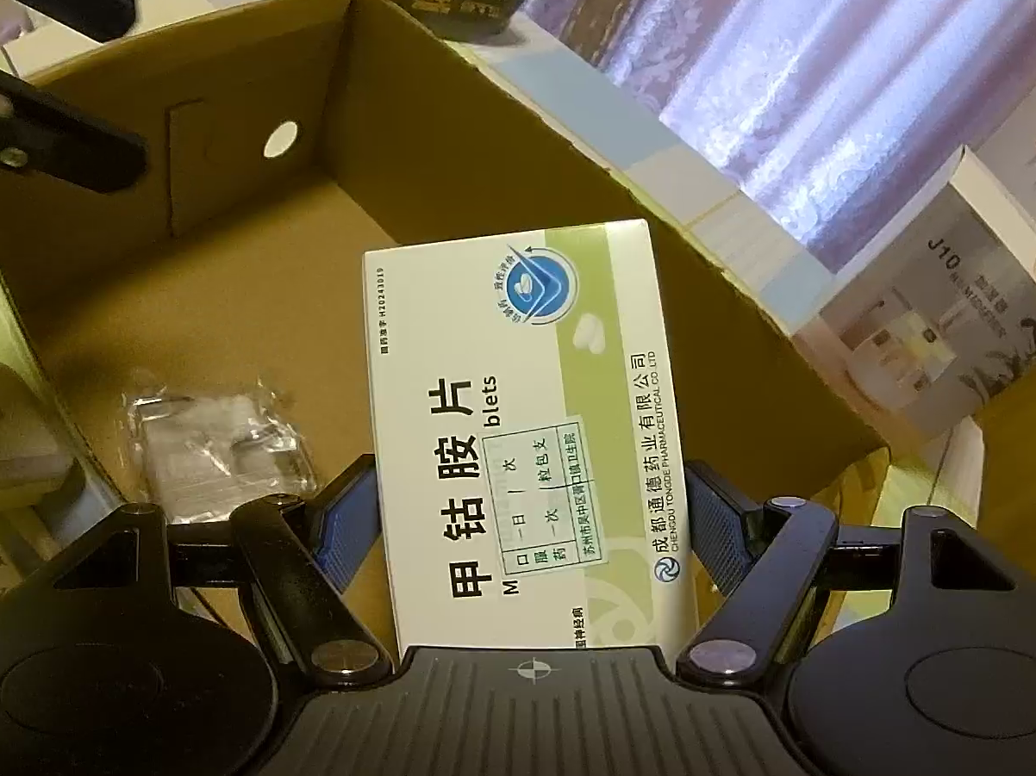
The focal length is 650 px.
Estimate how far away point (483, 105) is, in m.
0.27
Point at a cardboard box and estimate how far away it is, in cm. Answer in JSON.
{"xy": [517, 356], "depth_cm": 13.3}
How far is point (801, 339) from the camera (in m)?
0.44
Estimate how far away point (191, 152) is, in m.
0.28
